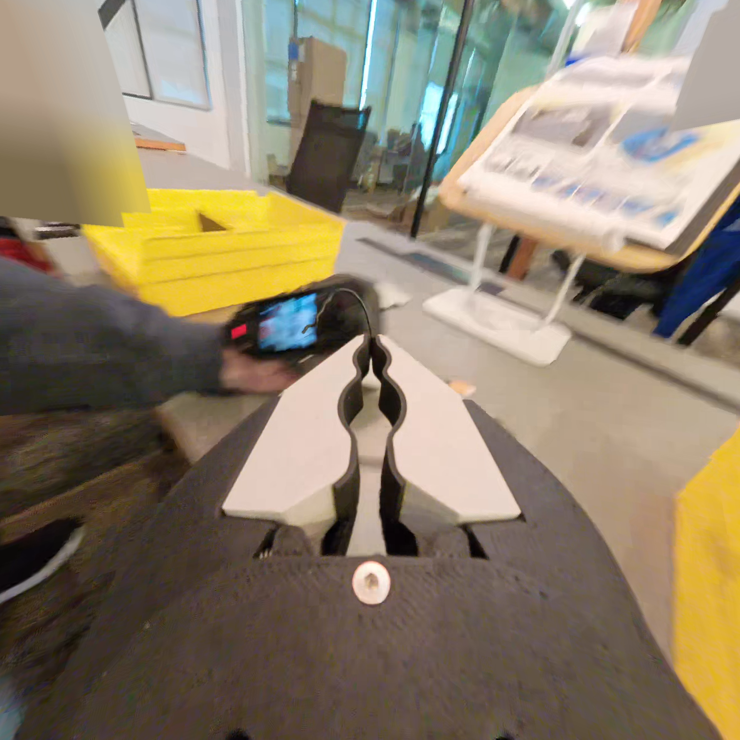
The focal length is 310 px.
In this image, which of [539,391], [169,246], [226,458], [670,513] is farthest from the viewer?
[539,391]

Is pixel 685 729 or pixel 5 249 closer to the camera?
pixel 685 729

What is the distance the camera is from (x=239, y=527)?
0.061 meters

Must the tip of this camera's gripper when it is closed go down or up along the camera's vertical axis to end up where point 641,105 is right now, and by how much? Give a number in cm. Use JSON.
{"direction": "up", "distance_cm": 33.0}

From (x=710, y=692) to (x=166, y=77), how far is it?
5849 millimetres

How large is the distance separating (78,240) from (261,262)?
354mm

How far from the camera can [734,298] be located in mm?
3174

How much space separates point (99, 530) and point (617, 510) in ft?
3.579

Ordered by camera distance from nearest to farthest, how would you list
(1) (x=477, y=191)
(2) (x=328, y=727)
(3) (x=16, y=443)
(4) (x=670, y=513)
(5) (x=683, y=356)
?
(2) (x=328, y=727), (4) (x=670, y=513), (1) (x=477, y=191), (5) (x=683, y=356), (3) (x=16, y=443)

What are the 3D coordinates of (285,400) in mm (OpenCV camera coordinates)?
(-26, 9, 94)

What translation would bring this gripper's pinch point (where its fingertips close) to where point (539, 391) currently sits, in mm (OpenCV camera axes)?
(216, 42, 243)

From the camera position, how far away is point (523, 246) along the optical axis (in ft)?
8.540

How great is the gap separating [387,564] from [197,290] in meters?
0.413

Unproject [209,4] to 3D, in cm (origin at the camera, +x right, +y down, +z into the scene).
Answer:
(-191.5, -436.7, 371.3)

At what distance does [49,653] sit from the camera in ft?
2.025

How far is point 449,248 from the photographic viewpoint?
364.4 cm

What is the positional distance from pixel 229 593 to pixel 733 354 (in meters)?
3.913

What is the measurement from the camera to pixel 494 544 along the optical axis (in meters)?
0.059

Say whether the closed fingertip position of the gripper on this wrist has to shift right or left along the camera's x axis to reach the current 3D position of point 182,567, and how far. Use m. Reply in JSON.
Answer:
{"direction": "left", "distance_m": 0.034}

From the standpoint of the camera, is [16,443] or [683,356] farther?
[16,443]

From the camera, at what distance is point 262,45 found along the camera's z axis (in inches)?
159.92

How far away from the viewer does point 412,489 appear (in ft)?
0.225

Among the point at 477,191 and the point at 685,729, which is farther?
the point at 477,191

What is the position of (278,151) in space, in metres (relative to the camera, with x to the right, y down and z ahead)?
(-1.419, -3.406, 4.834)

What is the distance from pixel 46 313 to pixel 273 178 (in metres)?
5.811

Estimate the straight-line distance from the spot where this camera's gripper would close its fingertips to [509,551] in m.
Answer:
0.110

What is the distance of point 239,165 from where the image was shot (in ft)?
15.304
